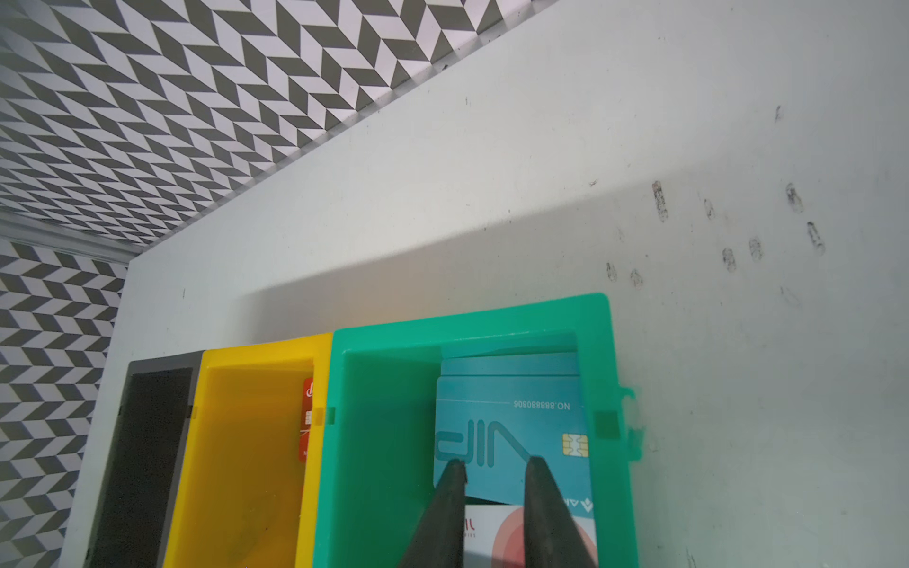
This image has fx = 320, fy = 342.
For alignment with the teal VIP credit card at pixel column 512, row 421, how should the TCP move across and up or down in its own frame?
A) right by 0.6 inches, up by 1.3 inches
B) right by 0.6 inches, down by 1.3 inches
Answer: B
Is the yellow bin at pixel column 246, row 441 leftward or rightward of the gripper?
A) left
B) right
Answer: A
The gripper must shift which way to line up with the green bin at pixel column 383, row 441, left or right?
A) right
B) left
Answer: B
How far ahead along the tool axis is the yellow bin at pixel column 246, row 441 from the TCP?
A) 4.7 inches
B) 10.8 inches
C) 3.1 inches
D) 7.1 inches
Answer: C
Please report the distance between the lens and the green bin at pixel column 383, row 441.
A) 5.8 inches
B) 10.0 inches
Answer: A
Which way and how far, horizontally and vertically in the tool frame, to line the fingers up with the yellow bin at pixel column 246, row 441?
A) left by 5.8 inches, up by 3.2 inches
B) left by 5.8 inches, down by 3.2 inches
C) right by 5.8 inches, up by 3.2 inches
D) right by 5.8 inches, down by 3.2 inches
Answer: B
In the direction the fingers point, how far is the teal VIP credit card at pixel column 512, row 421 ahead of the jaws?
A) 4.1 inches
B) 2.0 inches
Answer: B
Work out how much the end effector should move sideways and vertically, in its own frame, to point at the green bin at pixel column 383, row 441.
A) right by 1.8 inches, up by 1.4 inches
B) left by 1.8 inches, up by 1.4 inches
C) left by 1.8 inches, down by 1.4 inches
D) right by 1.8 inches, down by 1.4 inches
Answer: C
